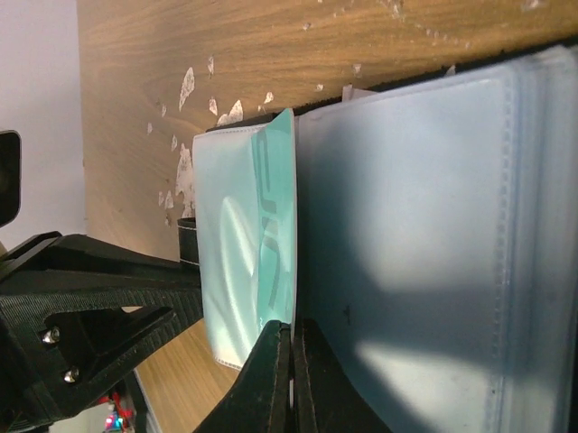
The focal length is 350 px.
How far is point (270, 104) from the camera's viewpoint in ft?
0.426

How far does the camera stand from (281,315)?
106 millimetres

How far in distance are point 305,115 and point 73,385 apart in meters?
0.141

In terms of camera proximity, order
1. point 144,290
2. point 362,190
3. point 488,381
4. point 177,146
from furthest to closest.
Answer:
point 177,146 → point 144,290 → point 362,190 → point 488,381

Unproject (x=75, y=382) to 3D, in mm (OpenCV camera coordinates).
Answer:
(-88, 68, 143)

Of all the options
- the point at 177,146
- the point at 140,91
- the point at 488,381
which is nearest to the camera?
the point at 488,381

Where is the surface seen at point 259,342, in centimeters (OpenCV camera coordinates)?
(-0.7, 2.8, 7.8)

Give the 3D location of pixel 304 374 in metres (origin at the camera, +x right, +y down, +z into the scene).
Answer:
(0.003, 0.029, 0.066)

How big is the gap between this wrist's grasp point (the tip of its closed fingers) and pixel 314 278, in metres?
0.021

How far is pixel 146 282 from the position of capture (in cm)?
15.1

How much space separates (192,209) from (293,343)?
134 millimetres

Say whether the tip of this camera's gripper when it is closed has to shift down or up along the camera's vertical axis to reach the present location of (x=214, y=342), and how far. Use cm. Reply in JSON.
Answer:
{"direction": "down", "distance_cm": 2.1}

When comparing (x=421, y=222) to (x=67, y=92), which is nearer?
(x=421, y=222)

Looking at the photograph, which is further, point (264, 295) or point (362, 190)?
point (264, 295)

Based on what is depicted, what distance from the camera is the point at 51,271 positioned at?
14.6cm

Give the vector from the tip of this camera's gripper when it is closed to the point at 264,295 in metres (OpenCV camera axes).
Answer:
(-0.010, -0.006, 0.026)

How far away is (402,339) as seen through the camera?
8.4 cm

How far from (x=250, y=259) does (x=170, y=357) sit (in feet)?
0.553

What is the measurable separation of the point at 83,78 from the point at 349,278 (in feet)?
1.701

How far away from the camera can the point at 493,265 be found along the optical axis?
0.065 metres

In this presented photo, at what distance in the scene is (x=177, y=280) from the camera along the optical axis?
16.0cm

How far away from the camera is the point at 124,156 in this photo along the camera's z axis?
1.043ft

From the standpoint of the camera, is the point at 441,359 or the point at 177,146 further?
the point at 177,146

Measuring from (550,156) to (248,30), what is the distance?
0.118 metres

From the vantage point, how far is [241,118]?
0.481 feet

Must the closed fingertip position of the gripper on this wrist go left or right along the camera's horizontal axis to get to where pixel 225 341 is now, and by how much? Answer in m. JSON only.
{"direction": "left", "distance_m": 0.028}
